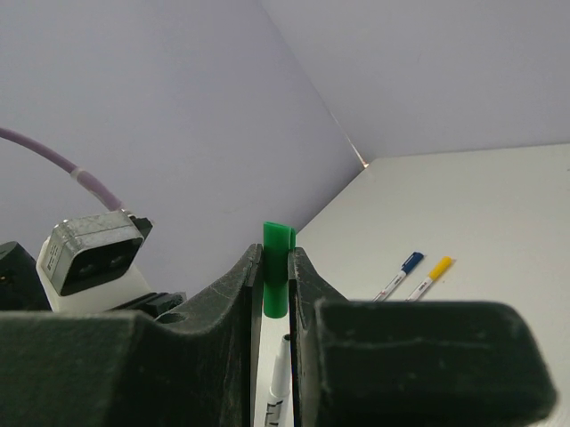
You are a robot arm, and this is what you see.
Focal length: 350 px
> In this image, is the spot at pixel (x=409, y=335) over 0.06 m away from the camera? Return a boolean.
False
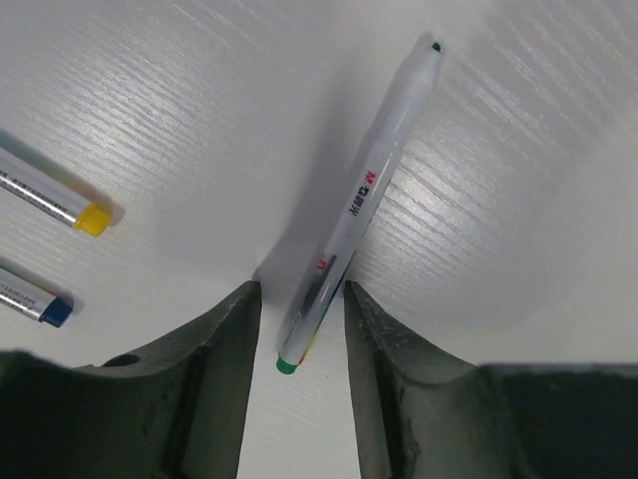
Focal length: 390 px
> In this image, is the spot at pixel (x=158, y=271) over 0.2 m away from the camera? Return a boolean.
False
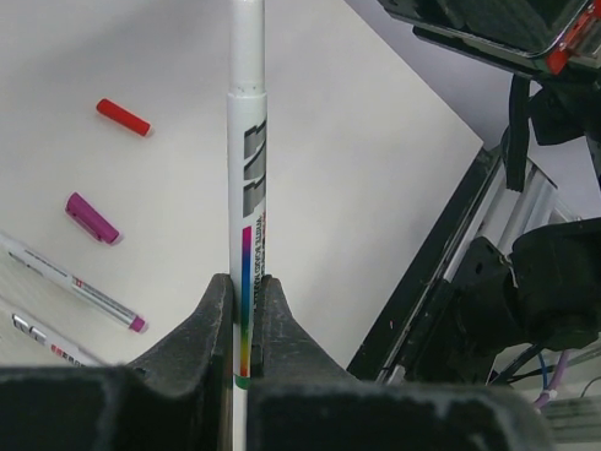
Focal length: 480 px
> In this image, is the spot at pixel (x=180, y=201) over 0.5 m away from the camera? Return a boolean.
False
